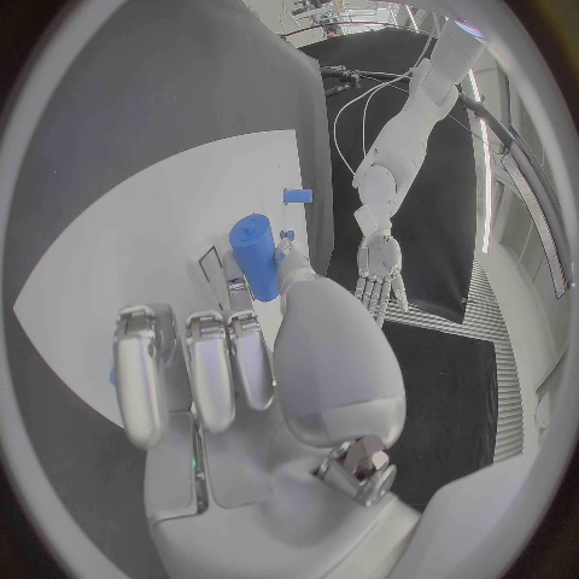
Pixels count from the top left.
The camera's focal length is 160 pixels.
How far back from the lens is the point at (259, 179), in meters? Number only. 0.190
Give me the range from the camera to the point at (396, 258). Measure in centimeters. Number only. 27.4
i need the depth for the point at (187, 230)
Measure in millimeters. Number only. 115
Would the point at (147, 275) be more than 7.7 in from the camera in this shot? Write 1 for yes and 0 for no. 0
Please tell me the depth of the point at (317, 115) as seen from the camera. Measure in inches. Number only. 16.1
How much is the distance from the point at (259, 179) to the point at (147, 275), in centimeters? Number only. 15.9
